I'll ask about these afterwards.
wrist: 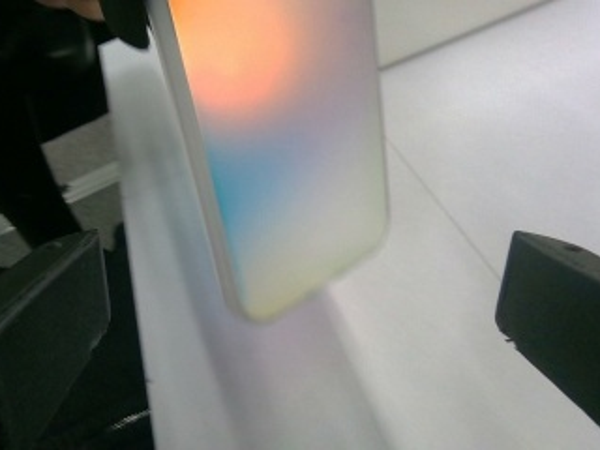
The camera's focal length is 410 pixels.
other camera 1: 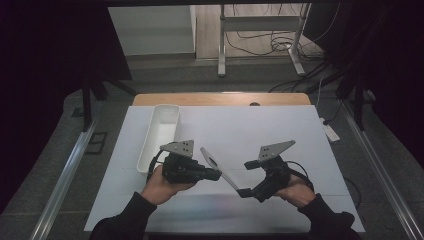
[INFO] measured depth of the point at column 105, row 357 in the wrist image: 23.9 centimetres
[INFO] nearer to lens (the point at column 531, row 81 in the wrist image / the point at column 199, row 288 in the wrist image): The point at column 199, row 288 in the wrist image
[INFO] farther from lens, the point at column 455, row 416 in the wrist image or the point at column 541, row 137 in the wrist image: The point at column 541, row 137 in the wrist image
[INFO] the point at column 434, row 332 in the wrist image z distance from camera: 21.6 centimetres
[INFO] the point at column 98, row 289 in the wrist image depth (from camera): 8.5 centimetres
